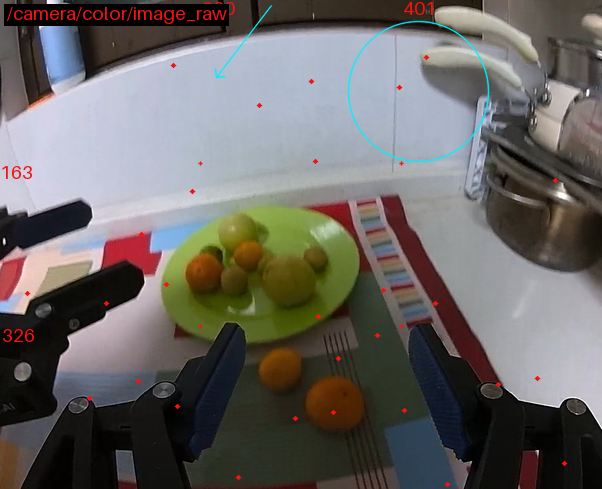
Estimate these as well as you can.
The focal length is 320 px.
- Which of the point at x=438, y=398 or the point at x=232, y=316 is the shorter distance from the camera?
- the point at x=438, y=398
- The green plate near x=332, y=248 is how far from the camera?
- ~353 millimeters
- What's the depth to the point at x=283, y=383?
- ~222 millimeters
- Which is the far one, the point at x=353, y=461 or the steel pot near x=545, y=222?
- the steel pot near x=545, y=222
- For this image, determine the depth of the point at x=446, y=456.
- ~171 millimeters
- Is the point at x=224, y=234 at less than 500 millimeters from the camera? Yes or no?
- yes
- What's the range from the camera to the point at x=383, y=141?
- ~409 millimeters
